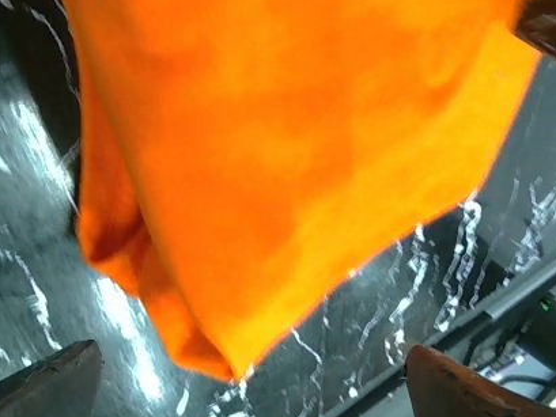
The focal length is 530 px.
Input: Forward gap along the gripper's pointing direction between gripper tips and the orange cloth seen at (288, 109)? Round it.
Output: 5cm
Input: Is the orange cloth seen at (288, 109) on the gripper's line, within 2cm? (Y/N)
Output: N
